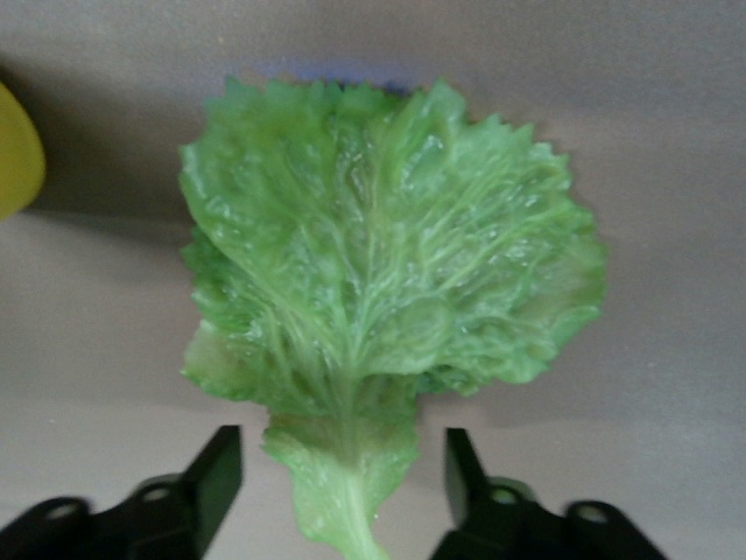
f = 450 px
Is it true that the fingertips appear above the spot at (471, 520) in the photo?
Yes.
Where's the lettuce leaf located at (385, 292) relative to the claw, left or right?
My answer: right.
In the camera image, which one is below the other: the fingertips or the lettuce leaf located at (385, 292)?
In the camera image, the fingertips are below the lettuce leaf located at (385, 292).
